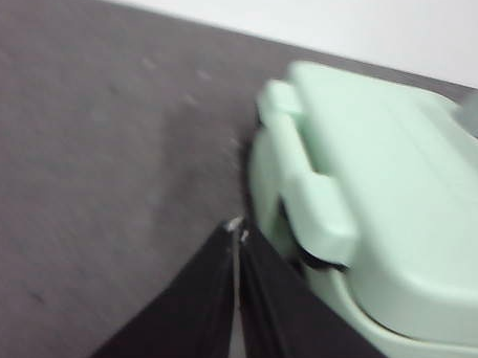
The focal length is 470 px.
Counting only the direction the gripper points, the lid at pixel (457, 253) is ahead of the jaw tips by 0.093 m.
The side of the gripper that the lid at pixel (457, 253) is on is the right.
